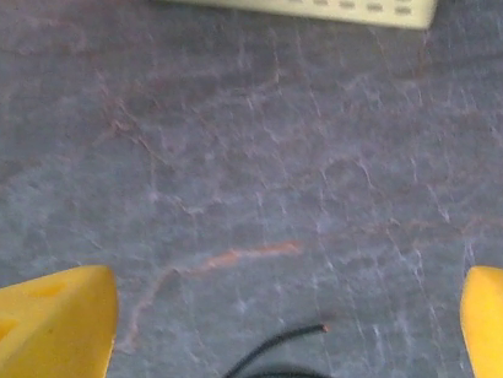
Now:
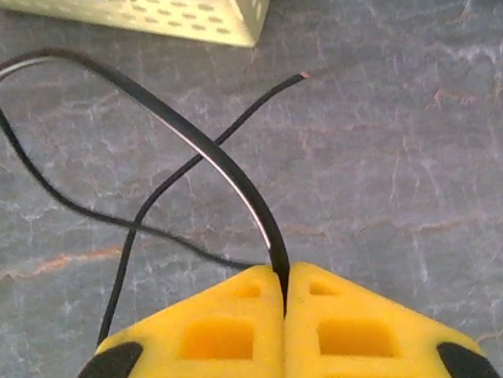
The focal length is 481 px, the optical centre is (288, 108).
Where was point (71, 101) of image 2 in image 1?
[228, 90]
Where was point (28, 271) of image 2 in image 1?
[196, 267]
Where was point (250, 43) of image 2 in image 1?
[425, 24]
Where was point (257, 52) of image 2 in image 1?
[429, 34]
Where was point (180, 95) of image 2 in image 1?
[348, 81]
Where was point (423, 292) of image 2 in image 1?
out of view
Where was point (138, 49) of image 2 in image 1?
[295, 35]
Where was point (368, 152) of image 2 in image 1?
out of view
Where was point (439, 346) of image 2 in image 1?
on the gripper
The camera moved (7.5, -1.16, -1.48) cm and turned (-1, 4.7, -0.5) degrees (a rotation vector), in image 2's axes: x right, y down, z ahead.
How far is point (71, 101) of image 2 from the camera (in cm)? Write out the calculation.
In image 1: (228, 90)
Lens distortion: small
Without the rotation = (228, 90) rotated by (1, -4.7, 0.5) degrees = (188, 81)
Disparity in x = 188 - 71 = 117 px
Pixels from centre = 188 - 288 = -100 px
Depth = (focal length × move right - pixels from centre × move ahead) / disparity = (481 × 7.5 - (-100) × (-1.48)) / 117 = (3607.5 - 148) / 117 = 3459.5 / 117 = 29.6 cm
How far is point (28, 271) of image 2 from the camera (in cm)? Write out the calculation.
In image 1: (196, 267)
Lens distortion: small
Without the rotation = (196, 267) rotated by (1, -4.7, 0.5) degrees = (154, 260)
Disparity in x = 154 - 28 = 126 px
Pixels from centre = 154 - 288 = -134 px
Depth = (focal length × move right - pixels from centre × move ahead) / disparity = (481 × 7.5 - (-134) × (-1.48)) / 126 = (3607.5 - 198.32) / 126 = 3409.18 / 126 = 27.1 cm
